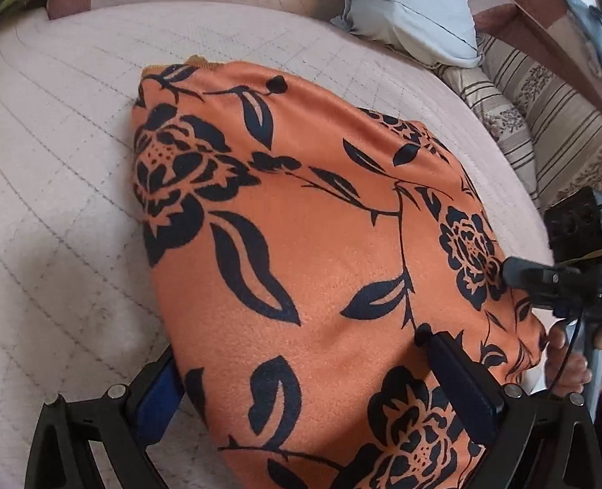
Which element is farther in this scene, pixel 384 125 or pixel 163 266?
pixel 384 125

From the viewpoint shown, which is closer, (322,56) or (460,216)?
(460,216)

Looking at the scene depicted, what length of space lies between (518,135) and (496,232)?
363 mm

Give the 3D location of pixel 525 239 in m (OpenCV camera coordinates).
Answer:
(0.359, -0.014, 0.321)

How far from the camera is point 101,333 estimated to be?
0.093 meters

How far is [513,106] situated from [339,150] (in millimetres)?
639

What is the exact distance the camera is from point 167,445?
0.273 feet

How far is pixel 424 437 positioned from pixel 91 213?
7.53 inches

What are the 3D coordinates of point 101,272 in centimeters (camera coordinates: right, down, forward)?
(-9.6, 1.2, 10.3)

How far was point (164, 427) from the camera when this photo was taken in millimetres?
66

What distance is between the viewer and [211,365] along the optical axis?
0.067 m

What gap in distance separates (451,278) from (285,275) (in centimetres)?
8.8

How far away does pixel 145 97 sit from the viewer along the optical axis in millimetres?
96

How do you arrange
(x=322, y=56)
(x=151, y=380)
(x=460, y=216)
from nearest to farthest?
1. (x=151, y=380)
2. (x=460, y=216)
3. (x=322, y=56)

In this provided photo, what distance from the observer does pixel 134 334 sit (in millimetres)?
100

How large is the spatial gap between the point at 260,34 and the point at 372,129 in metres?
0.219

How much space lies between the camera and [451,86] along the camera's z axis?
1.501 ft

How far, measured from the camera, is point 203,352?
68 millimetres

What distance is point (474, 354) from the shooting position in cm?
10.8

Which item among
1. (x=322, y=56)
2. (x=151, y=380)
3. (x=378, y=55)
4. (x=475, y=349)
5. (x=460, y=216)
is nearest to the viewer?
(x=151, y=380)

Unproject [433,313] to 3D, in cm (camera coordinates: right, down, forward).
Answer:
(5.7, 3.0, 10.4)

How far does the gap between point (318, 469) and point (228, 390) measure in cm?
4.0

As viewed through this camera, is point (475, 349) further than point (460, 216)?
No
